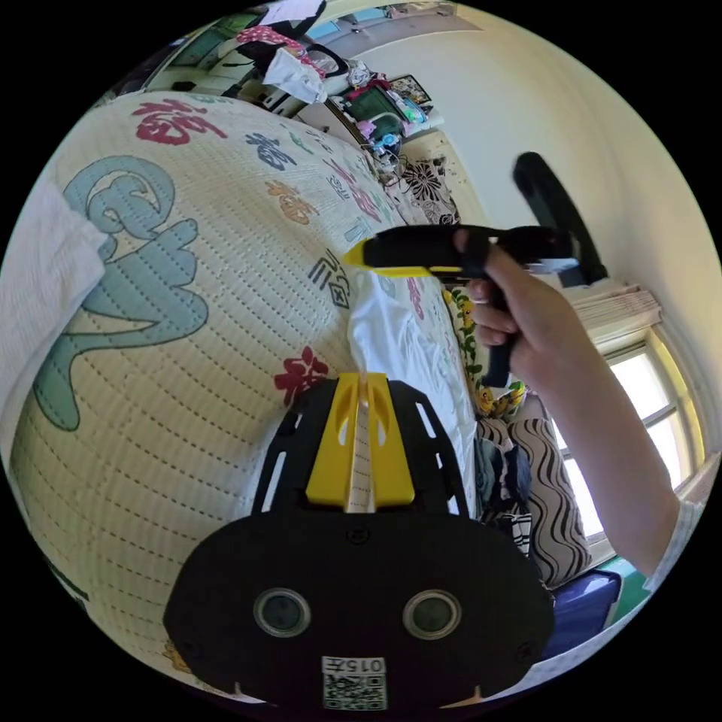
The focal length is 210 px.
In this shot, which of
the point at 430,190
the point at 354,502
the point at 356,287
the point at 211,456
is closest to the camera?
the point at 211,456

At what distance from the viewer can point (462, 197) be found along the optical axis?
1133 millimetres

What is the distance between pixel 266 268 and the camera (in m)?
0.121

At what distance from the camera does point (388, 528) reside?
0.153 ft

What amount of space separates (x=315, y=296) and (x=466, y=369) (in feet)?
3.756

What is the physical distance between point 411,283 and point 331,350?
0.357 meters

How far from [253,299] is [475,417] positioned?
1.271 meters

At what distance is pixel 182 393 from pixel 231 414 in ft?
0.079

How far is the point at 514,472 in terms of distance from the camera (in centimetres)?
63.8

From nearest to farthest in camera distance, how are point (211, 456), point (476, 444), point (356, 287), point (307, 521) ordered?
point (307, 521)
point (211, 456)
point (356, 287)
point (476, 444)

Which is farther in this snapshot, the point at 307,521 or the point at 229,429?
the point at 229,429

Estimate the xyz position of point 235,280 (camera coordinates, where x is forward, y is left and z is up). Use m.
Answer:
(0.100, 0.072, 0.050)

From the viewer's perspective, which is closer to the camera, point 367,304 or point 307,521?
point 307,521

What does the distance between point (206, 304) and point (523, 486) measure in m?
1.035

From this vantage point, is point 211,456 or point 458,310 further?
point 458,310

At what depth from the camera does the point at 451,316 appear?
1.095 m

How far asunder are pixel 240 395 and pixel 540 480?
49.80 inches

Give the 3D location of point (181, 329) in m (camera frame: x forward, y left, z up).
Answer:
(0.071, 0.080, 0.017)

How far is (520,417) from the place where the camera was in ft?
3.673

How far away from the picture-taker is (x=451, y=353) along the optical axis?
2.307ft

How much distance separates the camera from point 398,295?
0.342 m

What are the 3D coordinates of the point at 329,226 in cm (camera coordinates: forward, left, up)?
(20.5, 3.9, 16.1)

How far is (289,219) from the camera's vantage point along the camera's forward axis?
15.0 centimetres
